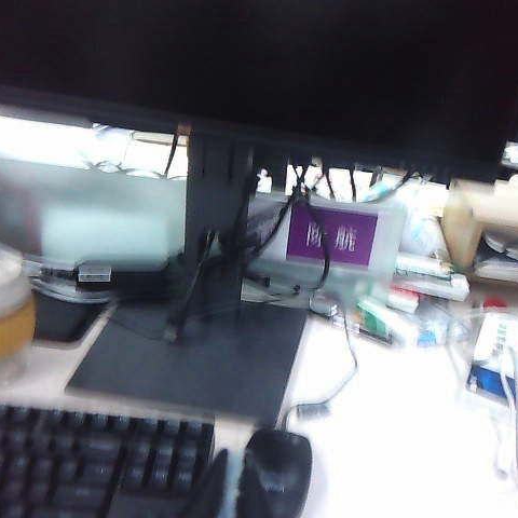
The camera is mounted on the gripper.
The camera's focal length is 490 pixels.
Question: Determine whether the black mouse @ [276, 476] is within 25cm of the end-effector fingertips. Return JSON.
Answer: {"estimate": false}

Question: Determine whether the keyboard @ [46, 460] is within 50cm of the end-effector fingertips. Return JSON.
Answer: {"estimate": true}

